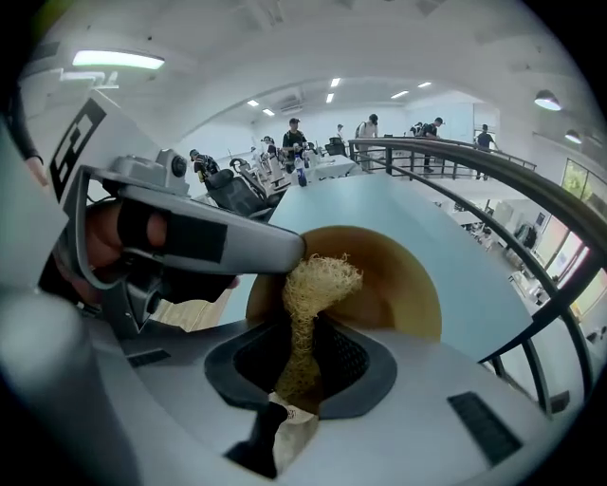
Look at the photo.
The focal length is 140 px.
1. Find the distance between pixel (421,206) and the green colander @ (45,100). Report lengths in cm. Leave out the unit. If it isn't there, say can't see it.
can't see it
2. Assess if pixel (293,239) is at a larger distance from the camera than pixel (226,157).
no
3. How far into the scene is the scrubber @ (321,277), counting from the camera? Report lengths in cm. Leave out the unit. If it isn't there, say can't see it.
9.6
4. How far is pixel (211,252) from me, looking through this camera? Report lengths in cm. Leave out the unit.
6.0
